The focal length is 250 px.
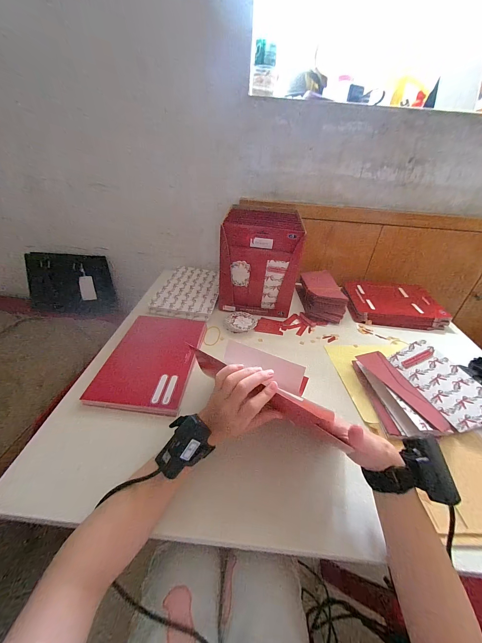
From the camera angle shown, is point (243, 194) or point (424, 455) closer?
point (424, 455)

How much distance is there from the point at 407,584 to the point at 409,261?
0.889 meters

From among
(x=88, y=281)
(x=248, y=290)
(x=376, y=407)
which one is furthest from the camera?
(x=88, y=281)

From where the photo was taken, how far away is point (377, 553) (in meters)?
0.311

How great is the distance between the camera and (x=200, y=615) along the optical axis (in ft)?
1.081

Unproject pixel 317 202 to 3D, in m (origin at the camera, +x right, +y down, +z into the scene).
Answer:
(0.246, -0.382, 0.793)

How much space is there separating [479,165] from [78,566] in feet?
3.909

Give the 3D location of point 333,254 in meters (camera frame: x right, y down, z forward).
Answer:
(0.322, -0.232, 0.860)

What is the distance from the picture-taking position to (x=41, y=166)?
75.8cm

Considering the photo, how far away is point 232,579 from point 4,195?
110.5 centimetres

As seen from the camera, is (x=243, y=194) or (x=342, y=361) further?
(x=243, y=194)

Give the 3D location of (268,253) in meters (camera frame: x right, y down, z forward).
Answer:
(0.070, -0.169, 0.621)

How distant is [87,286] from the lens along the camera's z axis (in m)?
0.885

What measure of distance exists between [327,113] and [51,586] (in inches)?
39.54

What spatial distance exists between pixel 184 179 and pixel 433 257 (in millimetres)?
886

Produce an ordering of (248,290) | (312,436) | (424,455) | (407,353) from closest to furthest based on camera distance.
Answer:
(424,455), (312,436), (407,353), (248,290)

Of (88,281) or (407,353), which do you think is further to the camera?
(88,281)

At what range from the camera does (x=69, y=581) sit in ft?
0.794

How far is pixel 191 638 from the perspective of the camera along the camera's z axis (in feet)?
0.984

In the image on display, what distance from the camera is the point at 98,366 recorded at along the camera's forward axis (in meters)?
0.504

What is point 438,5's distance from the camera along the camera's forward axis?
0.913 metres

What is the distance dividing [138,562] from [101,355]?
0.362 metres

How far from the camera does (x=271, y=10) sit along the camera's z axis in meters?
0.872
